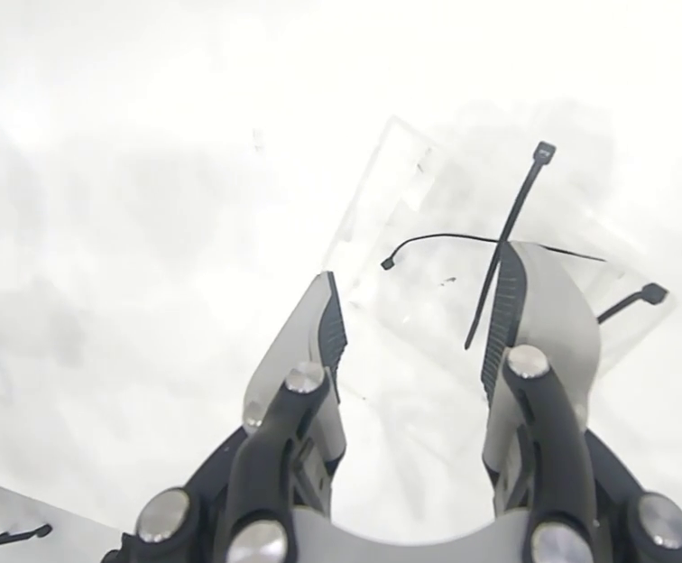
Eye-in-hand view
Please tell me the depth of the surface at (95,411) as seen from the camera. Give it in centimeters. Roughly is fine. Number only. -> 32
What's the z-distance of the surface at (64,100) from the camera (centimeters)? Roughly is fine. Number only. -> 24
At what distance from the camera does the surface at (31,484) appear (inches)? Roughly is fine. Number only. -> 16
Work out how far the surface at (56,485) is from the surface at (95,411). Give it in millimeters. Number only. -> 114
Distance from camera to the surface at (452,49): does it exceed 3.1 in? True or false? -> true
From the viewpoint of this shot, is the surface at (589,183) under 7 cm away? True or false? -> false
